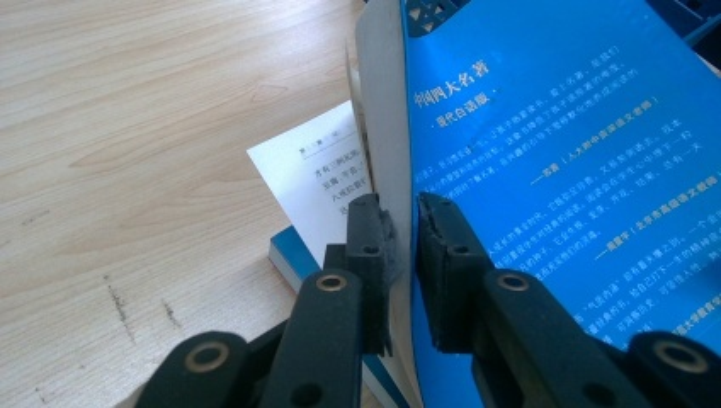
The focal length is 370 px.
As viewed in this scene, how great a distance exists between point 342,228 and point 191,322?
118 mm

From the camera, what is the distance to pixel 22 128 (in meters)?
0.239

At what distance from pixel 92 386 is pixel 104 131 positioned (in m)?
0.161

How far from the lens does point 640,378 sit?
0.183 ft

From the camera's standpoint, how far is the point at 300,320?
0.061 meters

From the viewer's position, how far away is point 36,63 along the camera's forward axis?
263 millimetres

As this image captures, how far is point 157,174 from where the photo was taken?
24.3 centimetres

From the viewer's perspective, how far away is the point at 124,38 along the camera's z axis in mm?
290

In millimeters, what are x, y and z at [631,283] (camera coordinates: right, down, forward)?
(119, 35, 161)

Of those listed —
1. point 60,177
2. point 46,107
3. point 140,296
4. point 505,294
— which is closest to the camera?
point 505,294

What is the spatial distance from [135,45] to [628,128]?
1.105 feet

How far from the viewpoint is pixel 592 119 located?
6.51 inches

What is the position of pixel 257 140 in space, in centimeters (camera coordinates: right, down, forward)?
(-7.6, -4.7, 27.0)

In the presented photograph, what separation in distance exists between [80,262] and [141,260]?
0.032m

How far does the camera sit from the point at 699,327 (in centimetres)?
15.6

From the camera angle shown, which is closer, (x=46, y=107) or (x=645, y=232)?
(x=645, y=232)

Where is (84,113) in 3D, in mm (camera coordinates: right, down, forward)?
(-191, -63, 253)

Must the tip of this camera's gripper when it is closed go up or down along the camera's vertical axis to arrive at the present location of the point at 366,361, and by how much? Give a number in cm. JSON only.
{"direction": "down", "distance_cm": 6.9}

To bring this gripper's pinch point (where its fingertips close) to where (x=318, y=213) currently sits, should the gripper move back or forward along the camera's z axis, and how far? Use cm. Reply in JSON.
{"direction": "forward", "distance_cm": 3.6}

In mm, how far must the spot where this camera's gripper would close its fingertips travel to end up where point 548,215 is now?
88

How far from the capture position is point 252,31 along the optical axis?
0.321 meters

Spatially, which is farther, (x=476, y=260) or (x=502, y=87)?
(x=502, y=87)

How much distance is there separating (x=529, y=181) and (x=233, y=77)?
9.37 inches

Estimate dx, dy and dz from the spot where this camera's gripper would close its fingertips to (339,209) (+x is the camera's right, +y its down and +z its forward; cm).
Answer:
(-1.9, -0.5, 3.9)

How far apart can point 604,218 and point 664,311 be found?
4.6cm

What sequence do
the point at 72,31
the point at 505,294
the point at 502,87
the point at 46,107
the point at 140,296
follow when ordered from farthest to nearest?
the point at 72,31 → the point at 46,107 → the point at 140,296 → the point at 502,87 → the point at 505,294

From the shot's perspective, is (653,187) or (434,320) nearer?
(434,320)
